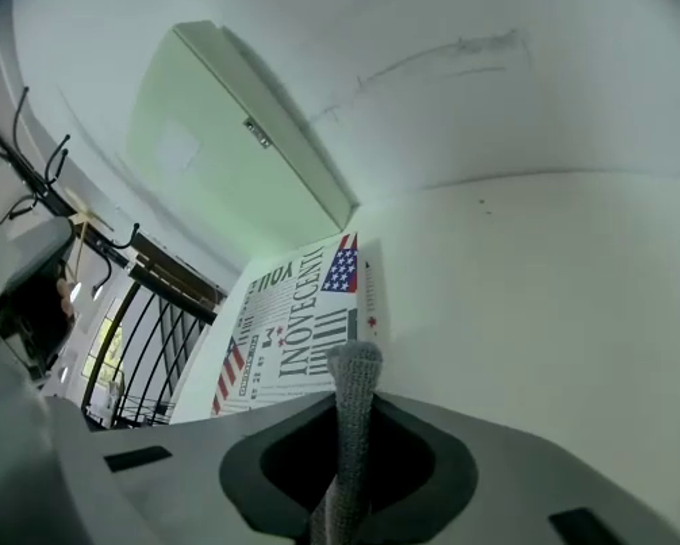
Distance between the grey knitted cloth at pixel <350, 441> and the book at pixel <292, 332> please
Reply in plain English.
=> Going straight from the grey knitted cloth at pixel <350, 441> to the book at pixel <292, 332> covers 10.4 centimetres.
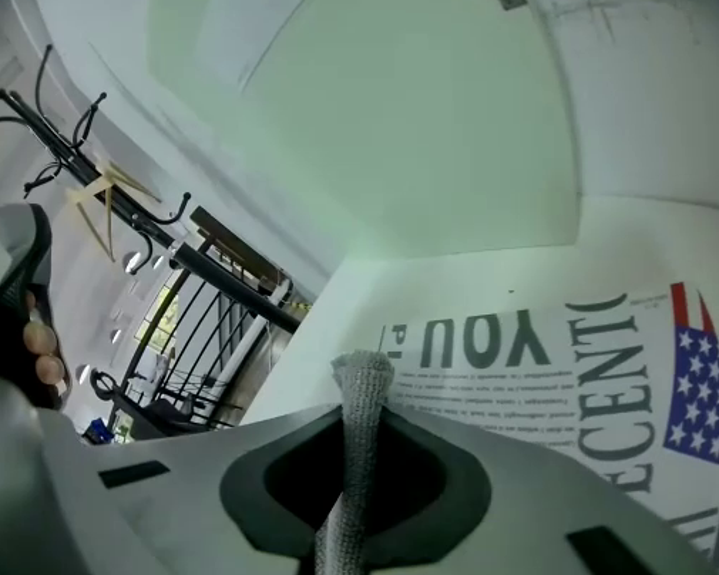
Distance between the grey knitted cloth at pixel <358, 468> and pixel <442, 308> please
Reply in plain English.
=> Going straight from the grey knitted cloth at pixel <358, 468> to pixel <442, 308> covers 12.1 centimetres.
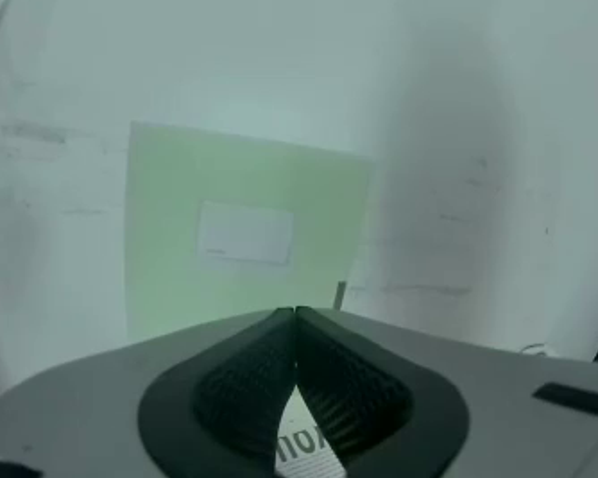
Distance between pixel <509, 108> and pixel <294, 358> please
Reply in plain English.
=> Going straight from pixel <509, 108> to pixel <294, 358> covers 46.9 centimetres.
